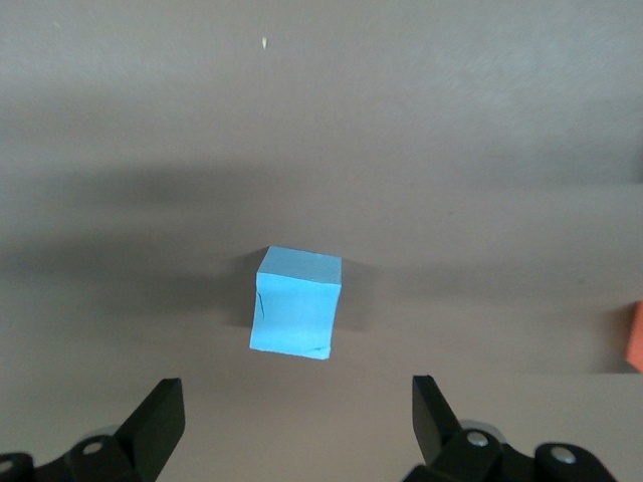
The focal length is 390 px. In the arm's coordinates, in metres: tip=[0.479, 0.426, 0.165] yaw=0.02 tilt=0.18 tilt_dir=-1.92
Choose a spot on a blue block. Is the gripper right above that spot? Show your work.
Blue block: pixel (297, 281)
Spot straight below the gripper: (316, 287)
Gap right in the image: about -0.012 m
Gap up in the image: about 0.004 m
Image right, in the arm's axes = (cos(yaw), sin(yaw)) = (cos(0.02), sin(0.02)) = (1.000, 0.020)
Image up, in the arm's axes = (-sin(yaw), cos(yaw)) = (-0.020, 1.000)
Move = gap right * image right + gap up * image up = -0.012 * (1.000, 0.020) + 0.004 * (-0.020, 1.000) = (-0.012, 0.004) m
Goal = tip + move = (0.479, 0.426) + (-0.012, 0.004) = (0.467, 0.430) m
Distance to move = sqrt((-0.012)^2 + 0.004^2) = 0.013 m
Lined up (within 0.02 m)? 0.013 < 0.02, so yes
